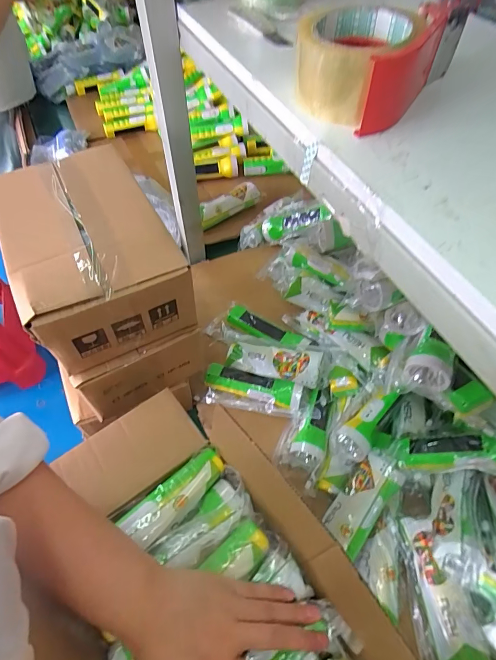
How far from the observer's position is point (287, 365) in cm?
64.9

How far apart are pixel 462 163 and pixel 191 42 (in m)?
0.431

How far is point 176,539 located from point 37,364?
1353 mm

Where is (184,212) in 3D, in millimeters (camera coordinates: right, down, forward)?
(-134, -248, 804)

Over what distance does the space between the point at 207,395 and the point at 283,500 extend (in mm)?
357

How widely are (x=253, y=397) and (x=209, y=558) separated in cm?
30.9

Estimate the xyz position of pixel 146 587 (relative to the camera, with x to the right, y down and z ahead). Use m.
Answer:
(-0.084, 0.214, 0.317)

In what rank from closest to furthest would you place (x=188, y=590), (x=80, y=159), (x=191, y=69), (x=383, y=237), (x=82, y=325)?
(x=383, y=237), (x=188, y=590), (x=82, y=325), (x=80, y=159), (x=191, y=69)

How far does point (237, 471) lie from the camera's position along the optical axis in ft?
1.358

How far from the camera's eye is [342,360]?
0.643 metres

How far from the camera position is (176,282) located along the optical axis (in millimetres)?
426

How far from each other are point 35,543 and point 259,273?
647mm

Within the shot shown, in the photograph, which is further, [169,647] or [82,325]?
[82,325]

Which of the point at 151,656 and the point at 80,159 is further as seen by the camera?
the point at 80,159

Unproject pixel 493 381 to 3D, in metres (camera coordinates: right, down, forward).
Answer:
(0.150, 0.031, 0.240)

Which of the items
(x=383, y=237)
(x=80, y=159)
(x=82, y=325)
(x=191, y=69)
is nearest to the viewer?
(x=383, y=237)

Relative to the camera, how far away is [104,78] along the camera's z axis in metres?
1.415

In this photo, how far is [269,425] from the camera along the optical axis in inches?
25.41

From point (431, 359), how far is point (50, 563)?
0.440 m

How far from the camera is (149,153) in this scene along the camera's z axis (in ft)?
3.851

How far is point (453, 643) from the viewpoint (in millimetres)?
481

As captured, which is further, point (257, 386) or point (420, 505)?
point (257, 386)

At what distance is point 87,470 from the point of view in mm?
416
